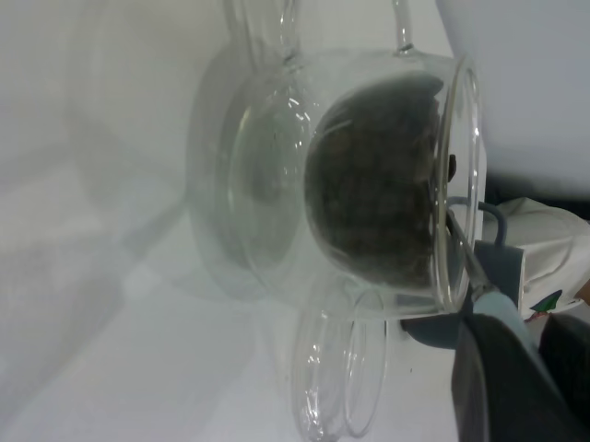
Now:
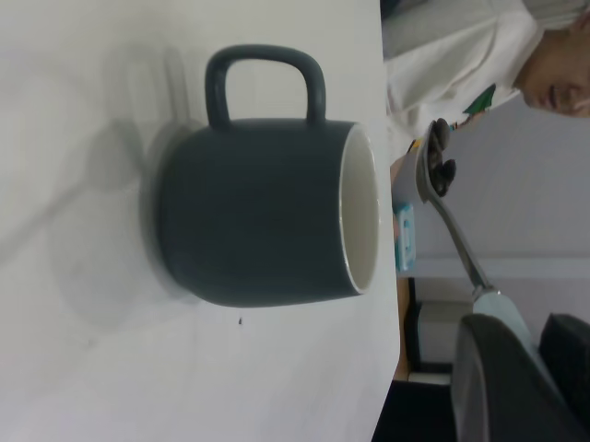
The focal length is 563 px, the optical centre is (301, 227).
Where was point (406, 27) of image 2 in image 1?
[495, 231]
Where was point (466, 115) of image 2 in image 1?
[532, 312]
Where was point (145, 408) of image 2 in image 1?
[375, 392]
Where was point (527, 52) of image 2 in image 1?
out of view
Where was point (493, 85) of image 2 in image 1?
[561, 293]
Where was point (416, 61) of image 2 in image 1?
hidden
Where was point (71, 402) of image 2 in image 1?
[362, 361]
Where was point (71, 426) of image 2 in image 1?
[360, 374]
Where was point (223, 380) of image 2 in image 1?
[396, 411]
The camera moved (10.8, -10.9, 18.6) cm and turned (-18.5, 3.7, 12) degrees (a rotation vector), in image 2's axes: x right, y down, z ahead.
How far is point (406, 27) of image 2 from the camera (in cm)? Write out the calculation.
In image 1: (495, 231)
Lens distortion: small
Corrected for the turn = (495, 231) rotated by (18.5, -3.7, -12) degrees = (443, 7)
Disparity in x = 443 - 406 = 37 px
Pixels from centre = 443 - 301 = 142 px
Depth = (focal length · move right - pixels from centre · move ahead) / disparity = (563 · 10.8 - 142 · 18.6) / 37 = (6080.4 - 2641.2) / 37 = 3439.2 / 37 = 93.0 cm
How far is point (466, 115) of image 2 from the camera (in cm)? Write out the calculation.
In image 1: (532, 312)
Lens distortion: small
Corrected for the turn = (532, 312) rotated by (18.5, -3.7, -12) degrees = (487, 84)
Disparity in y = 84 - 115 = -31 px
Pixels from centre = 84 - 227 = -143 px
Depth = (focal length · move down - pixels from centre · move ahead) / disparity = (563 · (-10.9) - (-143) · 18.6) / (-31) = (-6136.7 - (-2659.8)) / (-31) = -3476.9 / (-31) = 112.2 cm
